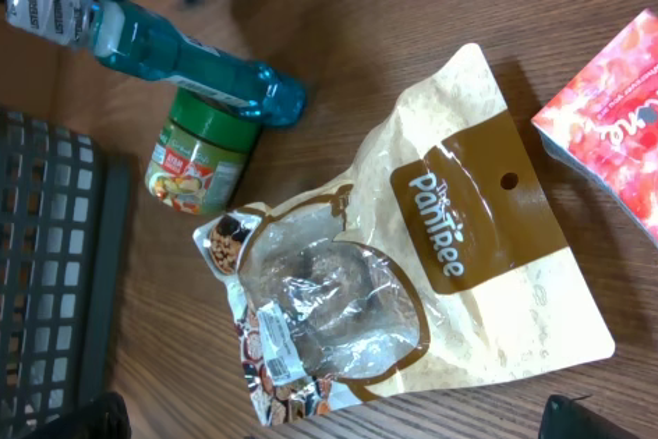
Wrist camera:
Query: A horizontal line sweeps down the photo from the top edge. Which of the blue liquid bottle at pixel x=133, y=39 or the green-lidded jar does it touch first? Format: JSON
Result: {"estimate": "the blue liquid bottle"}
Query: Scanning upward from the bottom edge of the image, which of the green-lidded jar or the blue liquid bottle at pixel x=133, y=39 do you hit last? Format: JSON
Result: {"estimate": "the blue liquid bottle"}
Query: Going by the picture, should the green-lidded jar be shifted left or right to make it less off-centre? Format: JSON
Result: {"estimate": "right"}
